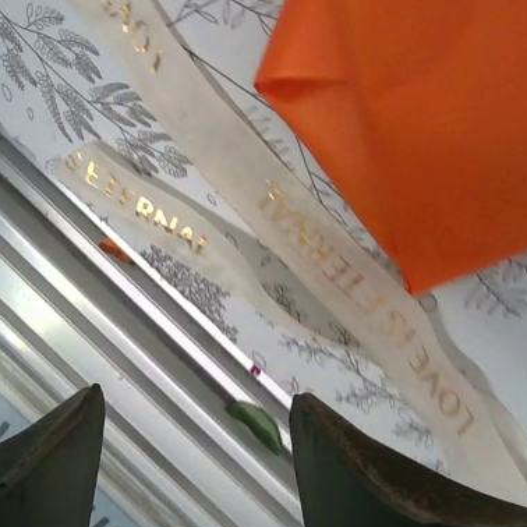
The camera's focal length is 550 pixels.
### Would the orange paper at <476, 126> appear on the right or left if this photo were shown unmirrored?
right

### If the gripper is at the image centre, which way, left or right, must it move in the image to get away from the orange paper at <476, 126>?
left

